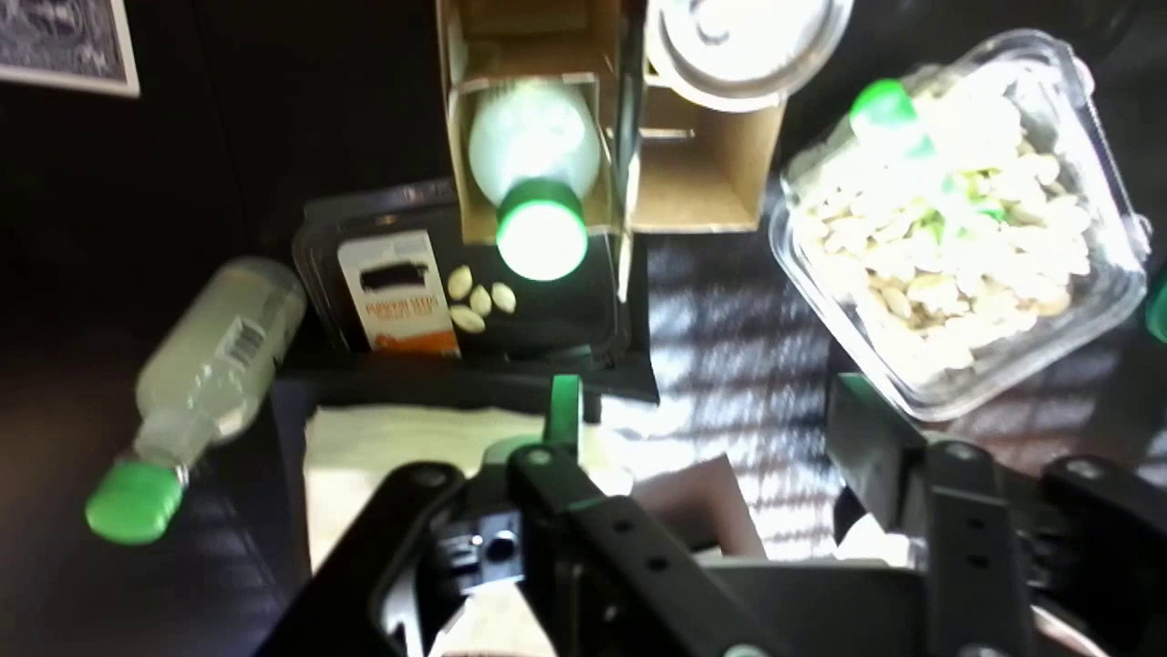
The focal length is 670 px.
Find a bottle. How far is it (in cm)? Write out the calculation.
Location: (204, 380)
Opposite edges: (145, 366), (237, 435)
Span in the image = sqrt((237 - 145)^2 + (435 - 366)^2) = 115 px
Physical span: about 4.8 cm
Distance from the camera = focal length * physical span / span in the image = 670 * 4.8 / 115 = 28.0 cm
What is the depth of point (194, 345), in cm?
29.8
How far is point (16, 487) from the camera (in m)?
0.440
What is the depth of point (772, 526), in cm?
52.2
